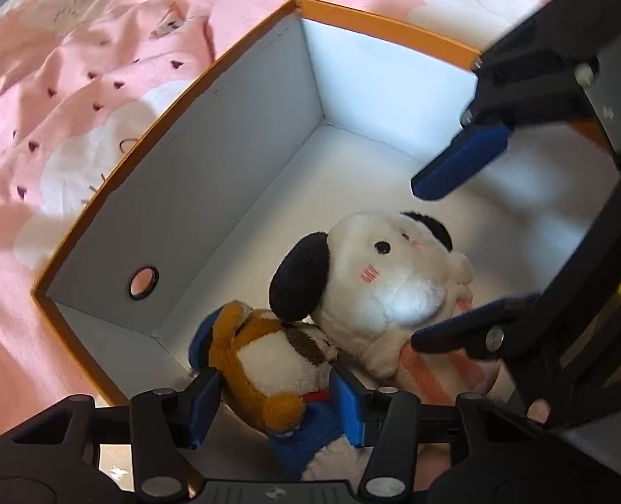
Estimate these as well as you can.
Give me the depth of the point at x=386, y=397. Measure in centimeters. ~10.8 centimeters
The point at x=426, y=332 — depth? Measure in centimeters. ~13.8 centimeters
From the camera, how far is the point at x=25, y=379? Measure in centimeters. ~20.3 centimeters
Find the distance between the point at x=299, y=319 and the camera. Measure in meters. ~0.172 meters
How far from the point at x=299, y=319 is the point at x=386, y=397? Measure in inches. ~2.8 inches
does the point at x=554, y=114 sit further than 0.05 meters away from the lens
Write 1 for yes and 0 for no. 1
